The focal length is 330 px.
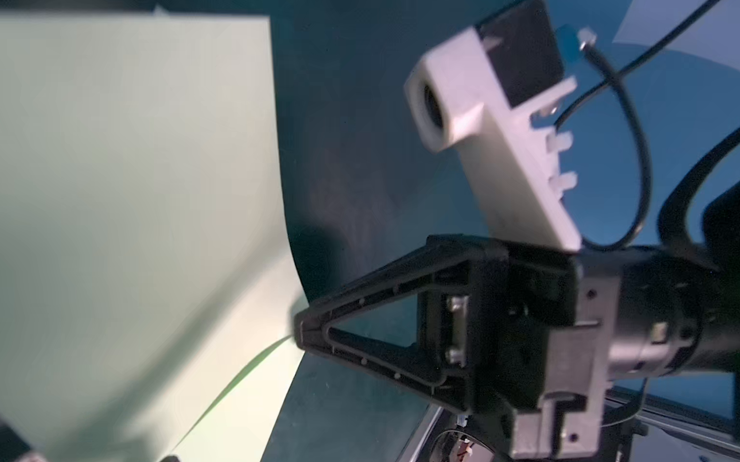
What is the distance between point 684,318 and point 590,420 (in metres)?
0.06

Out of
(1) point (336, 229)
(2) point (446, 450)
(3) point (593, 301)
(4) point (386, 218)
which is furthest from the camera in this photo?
(2) point (446, 450)

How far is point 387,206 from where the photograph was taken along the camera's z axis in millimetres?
216

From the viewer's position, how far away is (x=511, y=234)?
14.0cm

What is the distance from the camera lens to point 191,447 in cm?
11.7

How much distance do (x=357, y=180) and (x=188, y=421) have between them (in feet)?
0.45

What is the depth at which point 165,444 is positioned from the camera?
0.11 meters

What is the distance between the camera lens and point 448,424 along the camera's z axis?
33.3 cm

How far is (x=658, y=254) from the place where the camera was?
0.472 ft

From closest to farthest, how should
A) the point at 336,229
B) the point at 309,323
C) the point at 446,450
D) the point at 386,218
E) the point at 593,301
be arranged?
the point at 593,301 < the point at 309,323 < the point at 336,229 < the point at 386,218 < the point at 446,450

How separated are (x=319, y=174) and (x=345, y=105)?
3.7 centimetres

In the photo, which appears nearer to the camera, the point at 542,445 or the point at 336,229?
the point at 542,445

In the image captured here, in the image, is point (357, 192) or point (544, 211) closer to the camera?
point (544, 211)

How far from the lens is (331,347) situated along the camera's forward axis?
144mm

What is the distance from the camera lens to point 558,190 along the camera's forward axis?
12.9cm

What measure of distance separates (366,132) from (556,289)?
12.2 centimetres

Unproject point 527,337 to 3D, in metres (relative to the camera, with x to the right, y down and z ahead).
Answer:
(0.053, 0.034, 0.113)

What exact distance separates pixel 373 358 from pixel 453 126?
9.3cm

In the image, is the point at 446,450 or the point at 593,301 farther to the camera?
the point at 446,450

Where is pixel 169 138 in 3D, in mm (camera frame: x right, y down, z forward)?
(-57, -24, 89)

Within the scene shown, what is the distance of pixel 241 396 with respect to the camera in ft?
0.45

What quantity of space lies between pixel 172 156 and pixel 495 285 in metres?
0.12

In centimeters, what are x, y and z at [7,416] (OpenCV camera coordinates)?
(-9.9, 4.7, 7.3)
